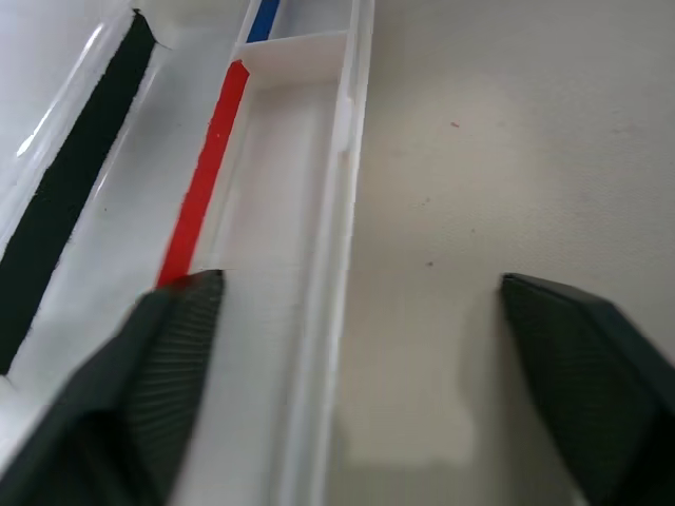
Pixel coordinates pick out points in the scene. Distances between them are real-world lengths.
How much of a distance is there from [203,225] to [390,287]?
0.169ft

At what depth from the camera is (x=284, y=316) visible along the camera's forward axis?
9.9cm

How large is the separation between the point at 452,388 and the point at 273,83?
0.357 ft

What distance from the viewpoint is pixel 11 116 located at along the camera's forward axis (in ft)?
0.35

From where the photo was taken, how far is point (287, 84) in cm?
13.8

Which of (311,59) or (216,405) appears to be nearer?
(216,405)

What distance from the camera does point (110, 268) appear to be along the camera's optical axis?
11.2 cm

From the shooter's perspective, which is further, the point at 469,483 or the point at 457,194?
the point at 457,194

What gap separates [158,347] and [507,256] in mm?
82

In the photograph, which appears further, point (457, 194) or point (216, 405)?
point (457, 194)

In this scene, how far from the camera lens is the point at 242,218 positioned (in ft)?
0.38

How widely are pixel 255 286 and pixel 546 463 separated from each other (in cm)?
7.4

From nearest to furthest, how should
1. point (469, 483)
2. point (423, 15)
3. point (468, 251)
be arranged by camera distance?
point (469, 483)
point (468, 251)
point (423, 15)

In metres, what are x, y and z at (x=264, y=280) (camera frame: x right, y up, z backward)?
(-0.018, -0.007, -0.104)

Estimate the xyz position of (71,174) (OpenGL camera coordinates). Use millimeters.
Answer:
(-76, 23, -118)

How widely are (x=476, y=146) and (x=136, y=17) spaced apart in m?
0.12

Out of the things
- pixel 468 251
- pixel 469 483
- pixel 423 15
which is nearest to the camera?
pixel 469 483

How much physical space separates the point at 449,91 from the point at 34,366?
139 millimetres

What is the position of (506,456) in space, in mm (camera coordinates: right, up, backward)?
(34, -41, -82)

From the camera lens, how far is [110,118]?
131mm

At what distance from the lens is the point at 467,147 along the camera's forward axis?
4.73 inches

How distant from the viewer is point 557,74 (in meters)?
0.13

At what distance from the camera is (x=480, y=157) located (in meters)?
0.12
